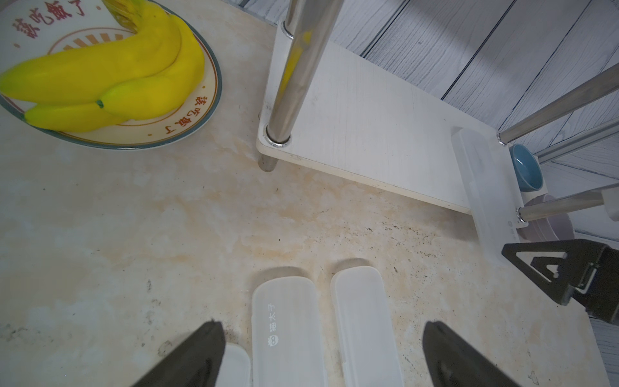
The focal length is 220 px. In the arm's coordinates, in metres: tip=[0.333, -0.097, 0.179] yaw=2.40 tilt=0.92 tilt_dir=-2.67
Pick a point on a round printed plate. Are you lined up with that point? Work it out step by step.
Round printed plate: at (61, 34)
Spot straight below the gripper: (255, 309)
Offset right in the picture ≈ -0.224 m
Offset up in the picture ≈ 0.253 m
Picture right, in the arm's axes = (cos(yaw), sin(yaw)) = (cos(2.40), sin(2.40)) = (-0.737, 0.675)
Picture up, in the arm's axes = (-sin(yaw), cos(yaw)) = (-0.675, -0.737)
Move = offset right × picture right + offset up × picture up = -0.224 × (-0.737, 0.675) + 0.253 × (-0.675, -0.737) = (-0.006, -0.338) m
New position = tip + move = (0.333, -0.097) + (-0.006, -0.338) = (0.327, -0.435) m
Length of the move = √((-0.006)² + (-0.338)²) = 0.338 m
Lined up (within 0.02 m)? 0.338 ≥ 0.02, so no
